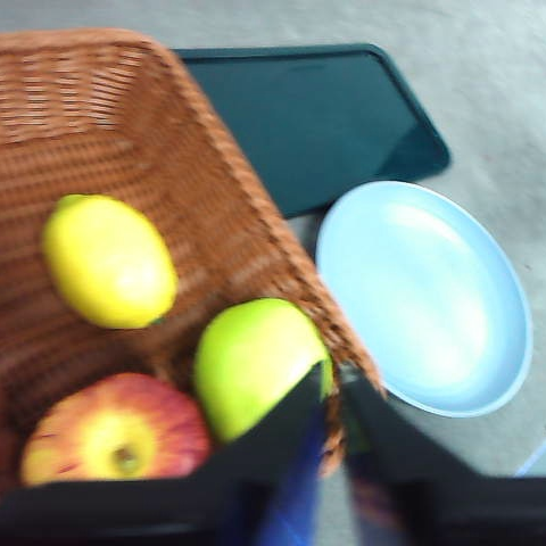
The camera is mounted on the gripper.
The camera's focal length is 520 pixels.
**how far do the fingers have to go forward to get to the wicker basket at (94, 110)
Answer in cm. Tell me briefly.**
Approximately 24.5 cm.

**So is the lemon at (108, 256) left of the fingers, or right of them? Tell me briefly.**
Left!

**Report the distance the lemon at (108, 256) lies ahead of the fingertips along the gripper's heading. Answer in cm. Tell me briefly.**
Approximately 12.6 cm.

**Which direction, left or right, aligns the end effector with the wicker basket? Tell me briefly.**
Left!

**Operator here: in the gripper camera, should I jog up or down to aim at the wicker basket? Tell me briefly.**
Up, toward the wicker basket.

